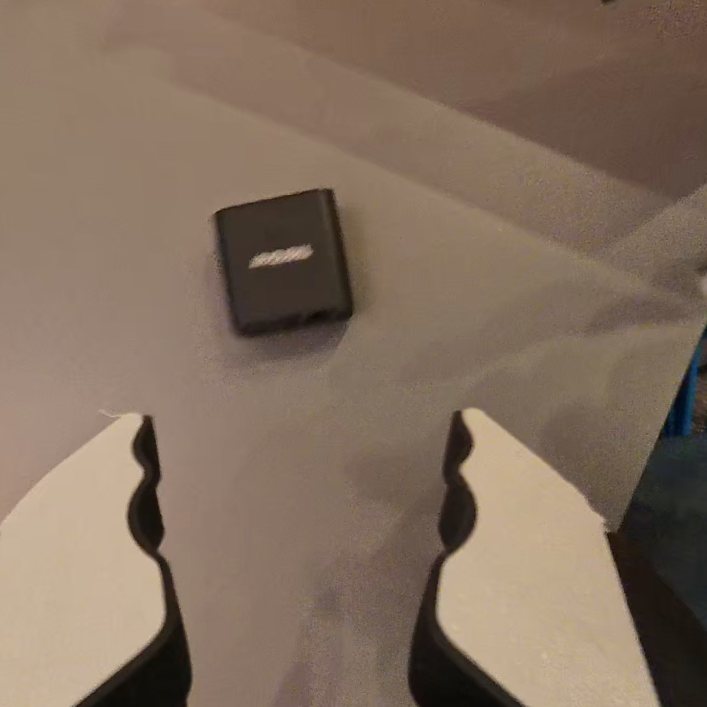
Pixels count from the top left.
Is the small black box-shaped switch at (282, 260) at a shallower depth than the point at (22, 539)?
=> No
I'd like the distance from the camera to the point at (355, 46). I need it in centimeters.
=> 27.1 centimeters
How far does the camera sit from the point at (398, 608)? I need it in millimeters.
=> 224 millimeters
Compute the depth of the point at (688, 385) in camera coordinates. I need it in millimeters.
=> 641 millimeters
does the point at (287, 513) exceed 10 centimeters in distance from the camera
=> Yes
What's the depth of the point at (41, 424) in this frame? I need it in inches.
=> 9.3 inches
